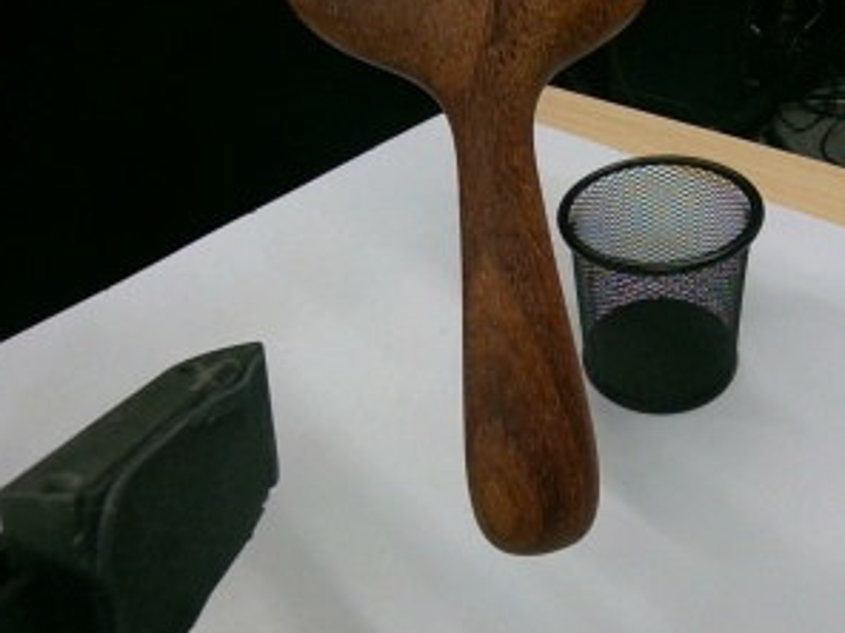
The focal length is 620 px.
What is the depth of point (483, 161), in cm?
12.4
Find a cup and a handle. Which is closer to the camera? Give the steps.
Cup: pixel (660, 218), depth ≈ 31.7 cm
Handle: pixel (529, 437), depth ≈ 13.0 cm
Compare the depths: 13.0 < 31.7
Answer: handle
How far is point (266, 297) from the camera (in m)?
0.436
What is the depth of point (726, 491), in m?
0.278
